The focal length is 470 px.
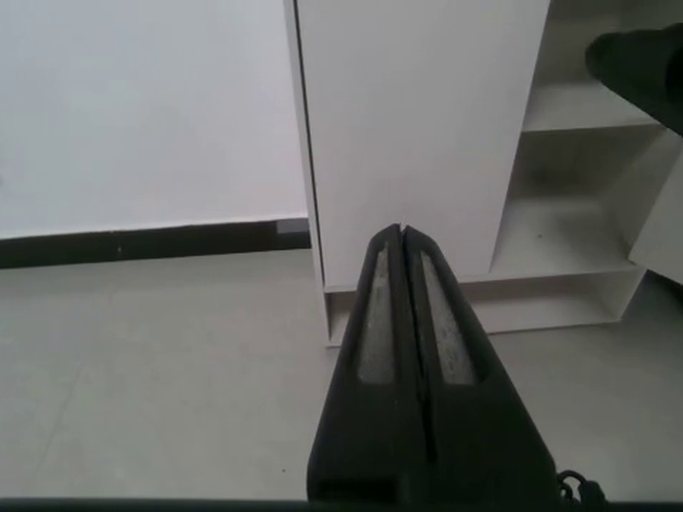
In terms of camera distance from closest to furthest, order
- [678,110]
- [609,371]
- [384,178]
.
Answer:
1. [678,110]
2. [384,178]
3. [609,371]

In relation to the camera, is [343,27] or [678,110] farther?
[343,27]

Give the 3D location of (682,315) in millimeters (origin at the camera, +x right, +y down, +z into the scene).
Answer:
(527, 91, 682)

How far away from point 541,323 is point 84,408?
638 millimetres

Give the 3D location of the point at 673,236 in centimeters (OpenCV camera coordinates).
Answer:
(38.5, -2.2, 51.3)

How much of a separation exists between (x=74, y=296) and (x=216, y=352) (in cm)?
26.5

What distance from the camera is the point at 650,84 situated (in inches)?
11.36

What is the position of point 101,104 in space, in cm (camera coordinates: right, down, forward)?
(-32.2, -20.4, 63.7)

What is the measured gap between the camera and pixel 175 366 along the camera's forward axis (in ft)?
2.124

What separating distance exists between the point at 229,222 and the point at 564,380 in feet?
1.819

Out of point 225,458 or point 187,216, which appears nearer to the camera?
point 225,458

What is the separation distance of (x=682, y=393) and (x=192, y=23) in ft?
2.611

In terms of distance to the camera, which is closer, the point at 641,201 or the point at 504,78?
the point at 504,78

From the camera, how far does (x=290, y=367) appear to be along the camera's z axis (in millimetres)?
642

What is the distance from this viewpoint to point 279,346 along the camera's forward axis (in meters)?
0.667

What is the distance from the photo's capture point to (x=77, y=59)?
60.0 centimetres

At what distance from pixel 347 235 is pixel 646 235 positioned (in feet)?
1.198

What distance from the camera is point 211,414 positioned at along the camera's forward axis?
59.6 centimetres

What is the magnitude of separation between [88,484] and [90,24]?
0.547m

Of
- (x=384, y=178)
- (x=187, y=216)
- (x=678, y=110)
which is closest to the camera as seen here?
(x=678, y=110)

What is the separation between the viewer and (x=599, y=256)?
1.936 feet

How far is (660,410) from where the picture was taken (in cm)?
57.3

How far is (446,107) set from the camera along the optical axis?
16.90 inches
